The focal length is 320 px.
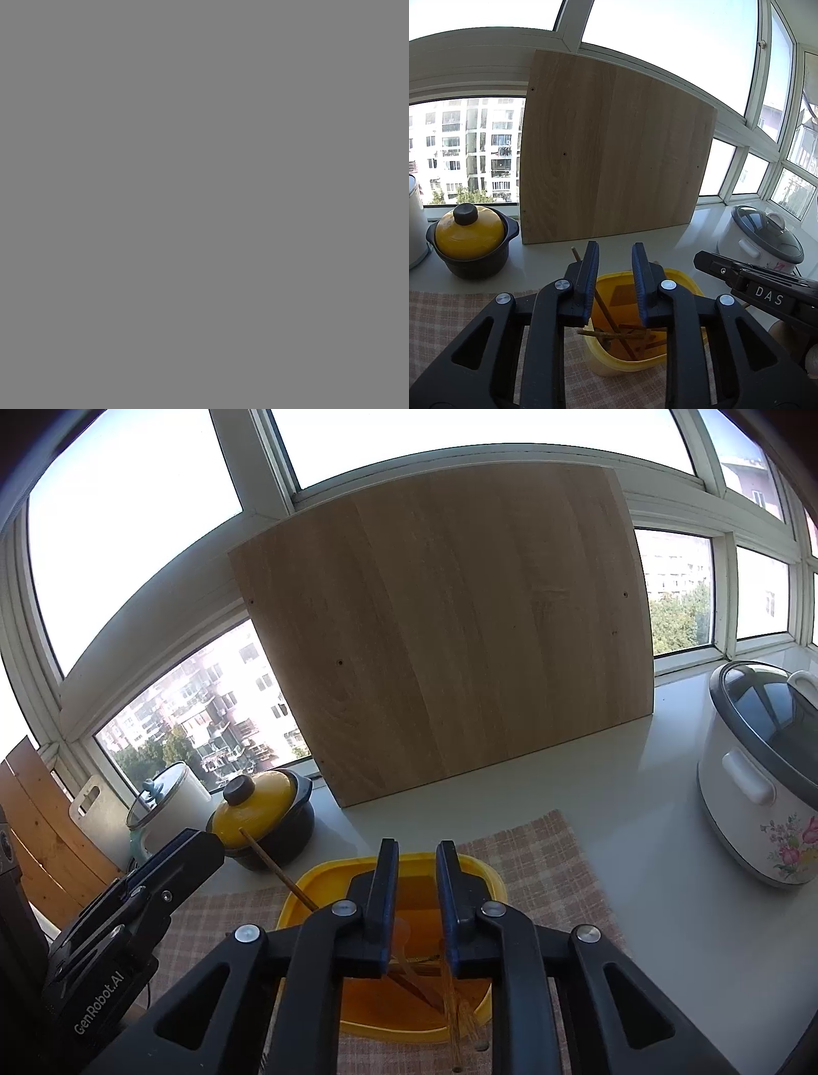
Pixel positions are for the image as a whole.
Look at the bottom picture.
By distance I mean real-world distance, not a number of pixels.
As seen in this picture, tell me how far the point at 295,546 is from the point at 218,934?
522 millimetres

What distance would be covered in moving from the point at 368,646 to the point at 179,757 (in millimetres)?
519

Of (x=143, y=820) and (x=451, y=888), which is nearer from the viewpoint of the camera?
(x=451, y=888)

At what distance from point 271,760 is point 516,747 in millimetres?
458

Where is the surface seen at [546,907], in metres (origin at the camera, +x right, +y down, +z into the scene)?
(0.132, 0.139, 0.266)

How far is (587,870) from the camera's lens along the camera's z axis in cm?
27.4

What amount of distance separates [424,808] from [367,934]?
35.8 centimetres

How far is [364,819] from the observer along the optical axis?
17.70 inches

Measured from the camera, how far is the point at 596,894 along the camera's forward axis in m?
0.250

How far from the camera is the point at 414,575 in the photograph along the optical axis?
1.054ft

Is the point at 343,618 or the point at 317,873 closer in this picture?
the point at 317,873

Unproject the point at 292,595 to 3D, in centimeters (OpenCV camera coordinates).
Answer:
(-14.4, -20.5, 32.2)

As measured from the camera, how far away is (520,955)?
6.0 centimetres

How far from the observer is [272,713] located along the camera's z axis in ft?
1.750

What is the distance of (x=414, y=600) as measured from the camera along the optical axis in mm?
336

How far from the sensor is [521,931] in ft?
0.224

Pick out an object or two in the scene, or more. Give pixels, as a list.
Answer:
- leaning chopstick (271, 865)
- white rice cooker (761, 768)

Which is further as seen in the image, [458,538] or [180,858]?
[458,538]
